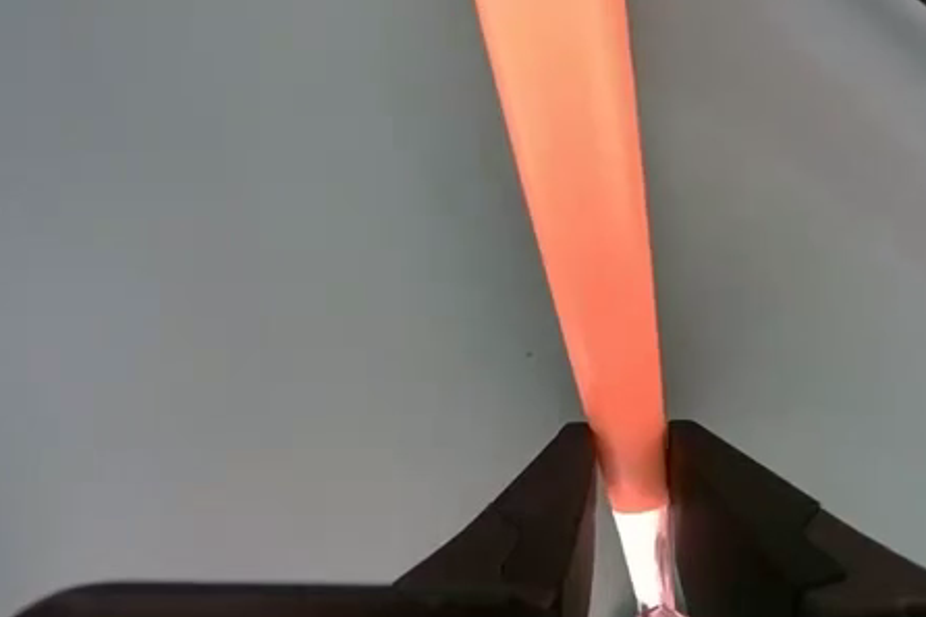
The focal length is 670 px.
What's the depth of the orange-handled utensil at (569,200) in this frame? Reply in plain English.
Answer:
Roughly 7.5 cm from the viewpoint.
How much should the claw move across and up or down to aim at the orange-handled utensil at (569,200)? Reply in plain English.
Answer:
Jog 0.9 cm left and 4.3 cm up.
